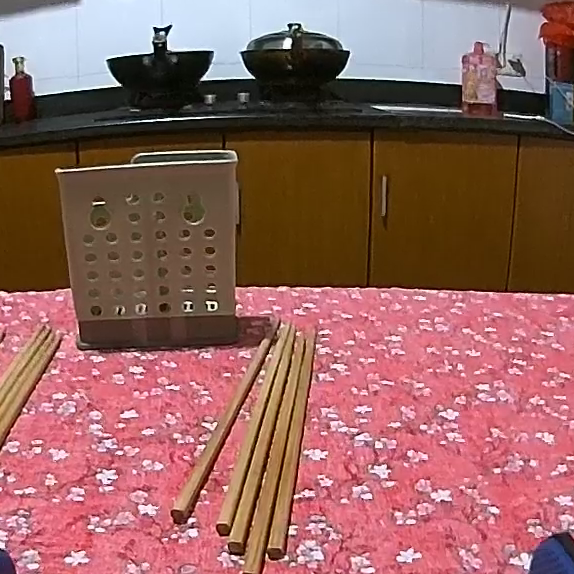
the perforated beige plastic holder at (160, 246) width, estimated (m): 0.128
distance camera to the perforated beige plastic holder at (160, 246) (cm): 44.6
